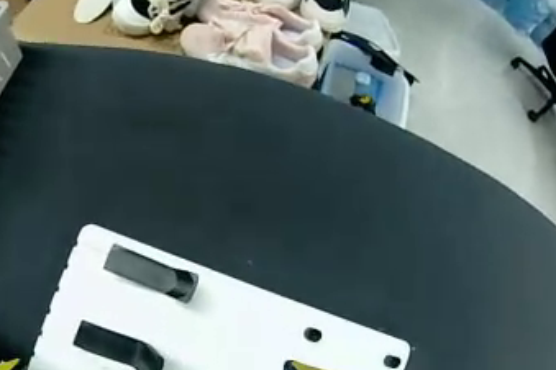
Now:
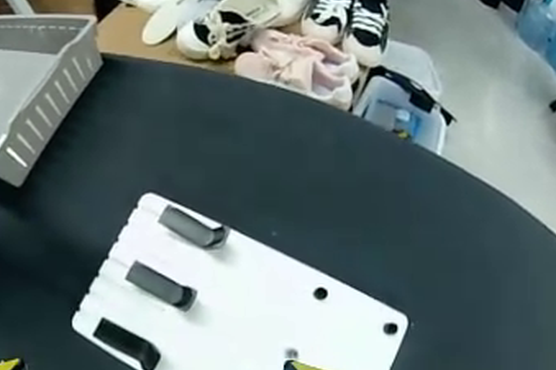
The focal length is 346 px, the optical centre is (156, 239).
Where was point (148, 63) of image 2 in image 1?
[77, 50]
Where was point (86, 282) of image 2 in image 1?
[29, 342]
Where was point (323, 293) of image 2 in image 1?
[316, 335]
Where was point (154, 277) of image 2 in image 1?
[109, 338]
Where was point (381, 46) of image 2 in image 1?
[344, 10]
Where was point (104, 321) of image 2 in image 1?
out of view
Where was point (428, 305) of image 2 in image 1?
[431, 324]
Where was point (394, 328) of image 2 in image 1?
[396, 360]
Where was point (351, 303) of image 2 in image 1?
[348, 340]
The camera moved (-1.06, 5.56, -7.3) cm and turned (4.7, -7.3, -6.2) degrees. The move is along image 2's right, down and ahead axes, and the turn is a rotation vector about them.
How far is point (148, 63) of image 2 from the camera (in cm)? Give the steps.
Same point in image 1: (77, 50)
Lens distortion: too large to triangulate
Depth ~ 42.8 cm
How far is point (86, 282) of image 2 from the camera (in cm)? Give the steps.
Same point in image 1: (29, 342)
Lens distortion: too large to triangulate
Depth ~ 35.4 cm
